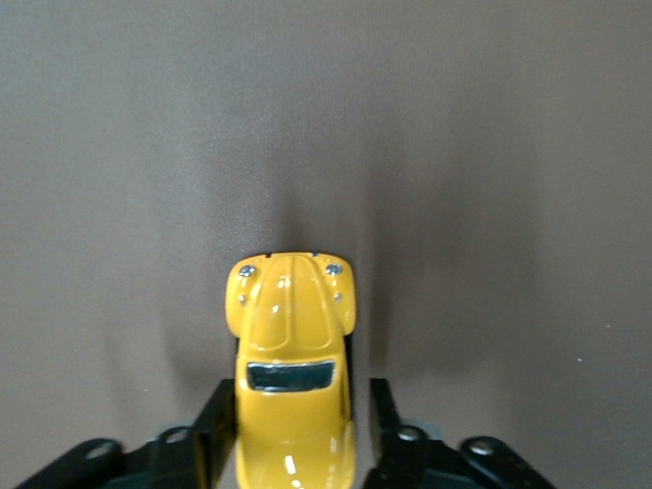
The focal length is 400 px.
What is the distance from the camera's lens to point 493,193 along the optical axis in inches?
6.13

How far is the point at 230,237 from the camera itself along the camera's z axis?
15.4cm

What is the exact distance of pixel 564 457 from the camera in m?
0.173

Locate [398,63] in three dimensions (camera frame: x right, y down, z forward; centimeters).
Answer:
(2.6, -7.0, 14.8)

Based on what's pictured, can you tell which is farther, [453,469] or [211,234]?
[211,234]

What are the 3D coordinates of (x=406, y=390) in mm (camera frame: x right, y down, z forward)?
(33, 60, 166)

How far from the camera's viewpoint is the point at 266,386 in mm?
130

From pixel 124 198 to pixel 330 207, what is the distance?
3.11 inches

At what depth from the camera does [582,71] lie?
151 mm

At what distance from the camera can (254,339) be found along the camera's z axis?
5.28 inches

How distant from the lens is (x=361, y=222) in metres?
0.156

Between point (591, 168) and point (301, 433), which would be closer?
point (301, 433)

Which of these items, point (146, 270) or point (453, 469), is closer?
point (453, 469)

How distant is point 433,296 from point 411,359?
2.8cm

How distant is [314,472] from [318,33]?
15.6 centimetres

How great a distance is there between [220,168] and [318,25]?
64 millimetres

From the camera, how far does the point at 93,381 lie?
160mm

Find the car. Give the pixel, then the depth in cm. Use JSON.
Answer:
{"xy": [291, 357], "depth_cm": 13.2}
